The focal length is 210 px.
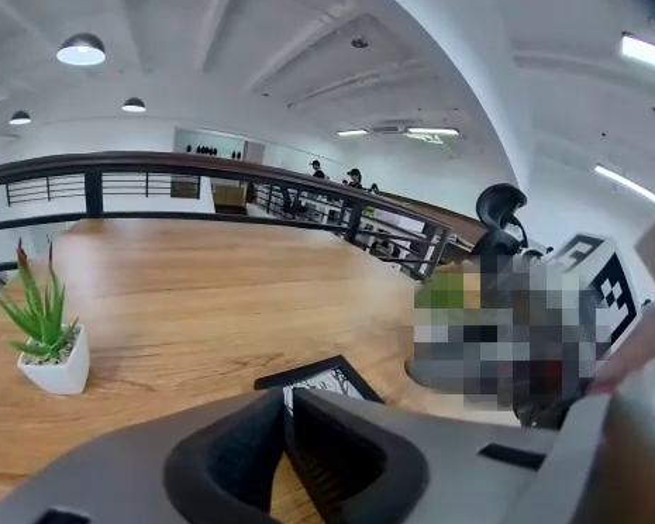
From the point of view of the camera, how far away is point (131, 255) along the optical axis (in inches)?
12.28

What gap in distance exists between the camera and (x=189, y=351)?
0.595 ft

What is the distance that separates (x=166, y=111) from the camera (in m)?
3.492

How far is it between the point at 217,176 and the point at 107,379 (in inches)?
31.76

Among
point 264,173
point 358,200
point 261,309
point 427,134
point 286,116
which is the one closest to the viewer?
point 261,309

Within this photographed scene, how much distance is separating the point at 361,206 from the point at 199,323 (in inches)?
45.64

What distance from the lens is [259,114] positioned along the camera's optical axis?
4741mm

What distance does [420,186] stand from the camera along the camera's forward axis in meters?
5.140

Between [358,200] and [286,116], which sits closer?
[358,200]

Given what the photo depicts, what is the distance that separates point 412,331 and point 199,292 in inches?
14.67

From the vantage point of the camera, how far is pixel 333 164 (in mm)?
6239

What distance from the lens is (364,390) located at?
0.665 feet

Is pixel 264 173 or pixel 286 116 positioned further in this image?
pixel 286 116

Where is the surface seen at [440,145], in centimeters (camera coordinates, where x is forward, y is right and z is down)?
(461.0, 269.8, -272.3)

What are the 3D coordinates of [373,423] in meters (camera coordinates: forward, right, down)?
(0.062, 0.018, 0.055)

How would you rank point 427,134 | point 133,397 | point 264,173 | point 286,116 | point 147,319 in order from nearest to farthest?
point 133,397, point 147,319, point 264,173, point 427,134, point 286,116

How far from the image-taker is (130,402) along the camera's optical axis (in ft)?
0.345

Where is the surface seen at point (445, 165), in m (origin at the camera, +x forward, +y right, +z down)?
(4.638, 2.784, -2.244)

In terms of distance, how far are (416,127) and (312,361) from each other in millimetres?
5604

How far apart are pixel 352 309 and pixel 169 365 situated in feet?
0.998

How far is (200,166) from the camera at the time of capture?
0.667m

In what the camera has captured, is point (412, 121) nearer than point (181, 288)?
No

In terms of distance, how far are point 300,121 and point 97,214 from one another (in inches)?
242.13
